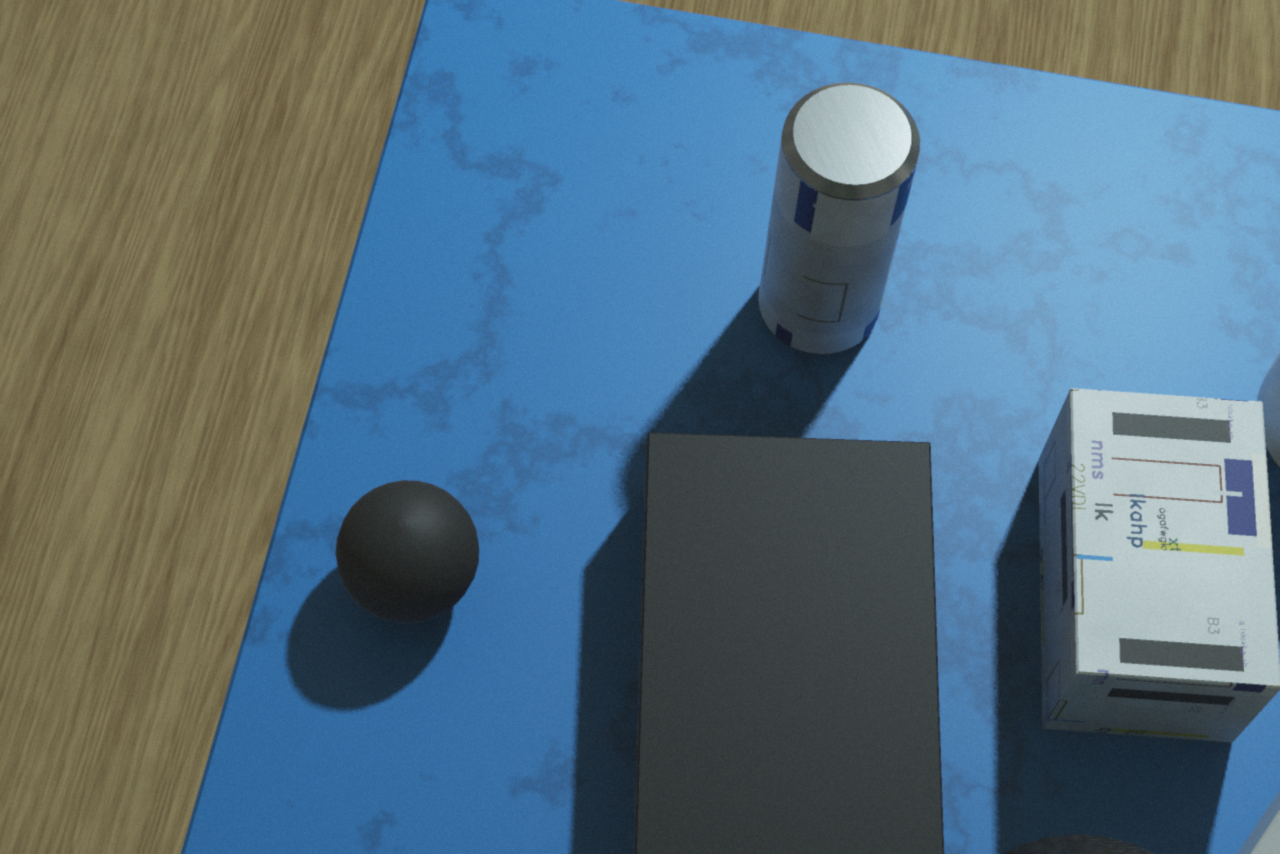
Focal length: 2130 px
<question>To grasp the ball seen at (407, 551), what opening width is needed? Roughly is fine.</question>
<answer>0.06 m.</answer>
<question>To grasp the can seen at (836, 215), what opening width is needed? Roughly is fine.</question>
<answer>0.05 m.</answer>
